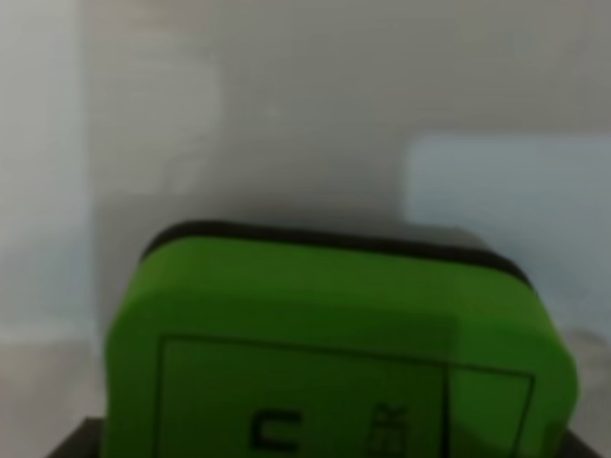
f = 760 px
Depth estimate for pixel (159, 314), please. Tell me briefly.
Answer:
Pixel (159, 314) sits 9.2 cm from the camera.
Which has the larger distance to the camera, pixel (570, 257) or the eraser at pixel (330, 421)? Use a full sentence.
Answer:
When pixel (570, 257) and the eraser at pixel (330, 421) are compared by camera distance, the farther is pixel (570, 257).
Which would the camera see as farther away: pixel (220, 167) or pixel (302, 384)? Use a full sentence.
Answer:
Between pixel (220, 167) and pixel (302, 384), the more distant from the lens is pixel (220, 167).
